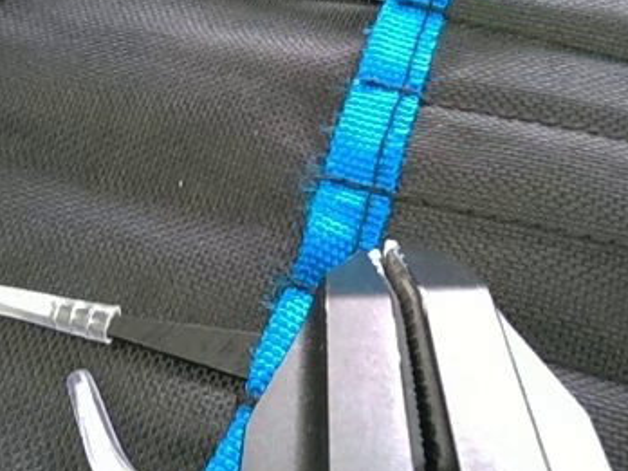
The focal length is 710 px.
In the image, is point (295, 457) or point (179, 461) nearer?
point (295, 457)

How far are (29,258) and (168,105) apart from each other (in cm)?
3.3

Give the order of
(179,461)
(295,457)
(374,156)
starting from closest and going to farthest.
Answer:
(295,457) < (179,461) < (374,156)

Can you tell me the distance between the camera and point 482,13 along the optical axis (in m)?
0.127

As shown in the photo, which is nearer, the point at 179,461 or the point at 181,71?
the point at 179,461

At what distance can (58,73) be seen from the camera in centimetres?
12.0

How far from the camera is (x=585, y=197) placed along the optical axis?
0.108m

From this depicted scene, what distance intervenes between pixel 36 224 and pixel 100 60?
0.032 metres

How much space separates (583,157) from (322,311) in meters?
0.057

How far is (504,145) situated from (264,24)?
4.8 centimetres

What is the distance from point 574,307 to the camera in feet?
0.328

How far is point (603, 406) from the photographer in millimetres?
94

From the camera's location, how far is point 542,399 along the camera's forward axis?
2.65 inches

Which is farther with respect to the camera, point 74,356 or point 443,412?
point 74,356

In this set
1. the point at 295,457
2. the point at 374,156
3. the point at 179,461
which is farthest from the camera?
the point at 374,156

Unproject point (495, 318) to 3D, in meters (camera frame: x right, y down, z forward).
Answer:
(0.020, 0.009, 0.079)

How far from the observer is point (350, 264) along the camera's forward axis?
9.3 centimetres

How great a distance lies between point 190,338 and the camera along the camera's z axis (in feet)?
0.318

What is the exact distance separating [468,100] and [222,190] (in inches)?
1.71

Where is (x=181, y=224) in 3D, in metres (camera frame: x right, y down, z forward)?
(-0.020, -0.002, 0.109)

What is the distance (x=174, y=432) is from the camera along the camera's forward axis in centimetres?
9.3

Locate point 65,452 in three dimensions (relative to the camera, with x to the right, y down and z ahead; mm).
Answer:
(-32, 28, 92)

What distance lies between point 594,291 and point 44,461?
0.256ft
